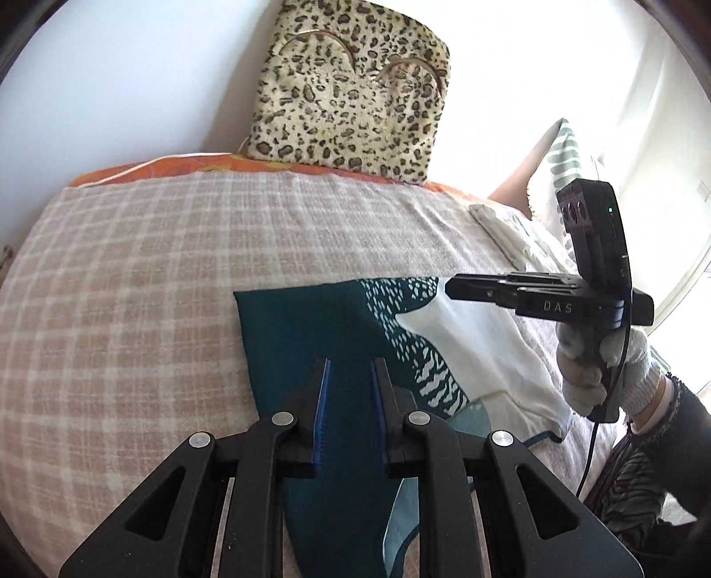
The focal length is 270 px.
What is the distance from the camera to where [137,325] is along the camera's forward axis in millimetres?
168

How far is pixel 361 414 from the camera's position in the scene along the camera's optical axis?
17.5 cm

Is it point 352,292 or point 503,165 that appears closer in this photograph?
point 352,292

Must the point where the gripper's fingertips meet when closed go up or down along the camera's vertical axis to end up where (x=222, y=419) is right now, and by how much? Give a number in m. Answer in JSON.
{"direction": "down", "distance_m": 0.045}

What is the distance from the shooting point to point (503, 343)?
10.50 inches

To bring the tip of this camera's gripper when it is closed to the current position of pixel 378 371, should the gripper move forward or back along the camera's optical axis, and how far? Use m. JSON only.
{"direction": "back", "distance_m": 0.024}

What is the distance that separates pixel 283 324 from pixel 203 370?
0.071 metres

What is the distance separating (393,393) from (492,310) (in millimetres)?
265

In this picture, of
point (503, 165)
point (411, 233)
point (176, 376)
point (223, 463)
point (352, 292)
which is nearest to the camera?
point (223, 463)

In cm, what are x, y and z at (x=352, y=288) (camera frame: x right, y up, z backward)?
(0.2, 0.6, -23.4)

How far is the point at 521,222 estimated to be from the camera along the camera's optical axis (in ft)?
1.666

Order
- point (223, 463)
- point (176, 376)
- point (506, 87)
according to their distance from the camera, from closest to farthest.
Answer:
1. point (223, 463)
2. point (176, 376)
3. point (506, 87)

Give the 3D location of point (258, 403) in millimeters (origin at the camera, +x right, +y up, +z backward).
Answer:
(-59, -70, -161)

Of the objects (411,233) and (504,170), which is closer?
(411,233)

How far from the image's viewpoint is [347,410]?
0.174 metres

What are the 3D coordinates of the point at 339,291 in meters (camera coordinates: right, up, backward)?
(-0.009, 0.003, -0.230)

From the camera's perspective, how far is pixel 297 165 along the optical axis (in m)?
0.430

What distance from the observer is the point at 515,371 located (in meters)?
0.243

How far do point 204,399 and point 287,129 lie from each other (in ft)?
1.377

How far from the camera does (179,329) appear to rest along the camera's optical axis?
0.180 m

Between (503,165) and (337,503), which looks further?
(503,165)

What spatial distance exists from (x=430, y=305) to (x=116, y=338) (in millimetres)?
277

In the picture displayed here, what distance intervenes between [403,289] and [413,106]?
0.420 metres

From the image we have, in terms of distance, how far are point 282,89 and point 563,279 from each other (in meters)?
0.476

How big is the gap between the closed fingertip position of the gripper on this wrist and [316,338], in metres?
0.079

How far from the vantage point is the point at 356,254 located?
299 millimetres

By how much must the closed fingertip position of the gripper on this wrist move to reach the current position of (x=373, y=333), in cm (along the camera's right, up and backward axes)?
(1.8, 0.5, -8.1)
